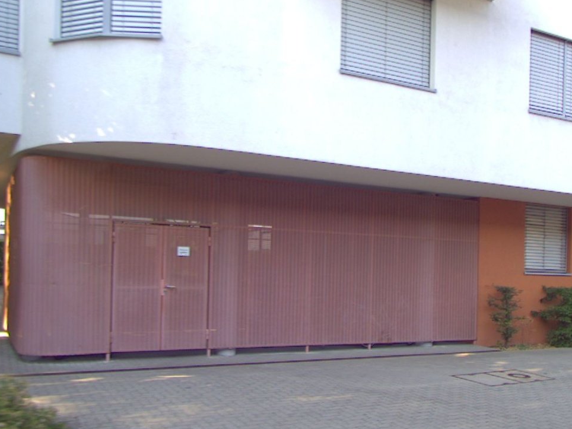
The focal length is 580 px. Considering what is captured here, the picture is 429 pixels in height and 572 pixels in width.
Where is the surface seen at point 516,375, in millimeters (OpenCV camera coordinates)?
(3473, 2327, 8592)

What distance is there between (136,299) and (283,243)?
2.76m

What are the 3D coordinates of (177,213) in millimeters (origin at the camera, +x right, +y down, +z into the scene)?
(-1781, -11, 9697)

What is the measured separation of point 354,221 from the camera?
1125cm

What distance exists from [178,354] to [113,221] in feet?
7.79

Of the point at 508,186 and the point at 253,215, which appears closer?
the point at 253,215

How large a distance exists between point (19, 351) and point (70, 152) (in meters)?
2.99

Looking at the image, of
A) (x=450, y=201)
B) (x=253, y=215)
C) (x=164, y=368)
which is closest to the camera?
(x=164, y=368)

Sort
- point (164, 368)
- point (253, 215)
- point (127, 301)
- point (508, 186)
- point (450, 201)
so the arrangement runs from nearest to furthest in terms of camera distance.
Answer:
point (164, 368)
point (127, 301)
point (253, 215)
point (508, 186)
point (450, 201)

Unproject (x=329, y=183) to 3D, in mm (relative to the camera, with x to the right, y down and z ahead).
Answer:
(868, -576, 11706)

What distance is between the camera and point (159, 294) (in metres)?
9.43

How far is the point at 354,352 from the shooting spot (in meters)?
10.4

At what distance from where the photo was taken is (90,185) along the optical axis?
29.7ft

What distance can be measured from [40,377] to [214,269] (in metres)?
3.31

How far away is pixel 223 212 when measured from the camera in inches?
396

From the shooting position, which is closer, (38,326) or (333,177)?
(38,326)

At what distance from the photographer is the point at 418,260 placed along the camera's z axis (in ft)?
39.2

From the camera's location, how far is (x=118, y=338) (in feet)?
29.9

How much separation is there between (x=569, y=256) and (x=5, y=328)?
12354mm

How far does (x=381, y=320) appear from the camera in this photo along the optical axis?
11.4m

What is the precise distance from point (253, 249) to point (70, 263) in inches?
119

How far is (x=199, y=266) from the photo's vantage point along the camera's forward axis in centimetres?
978

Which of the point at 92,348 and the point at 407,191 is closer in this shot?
the point at 92,348
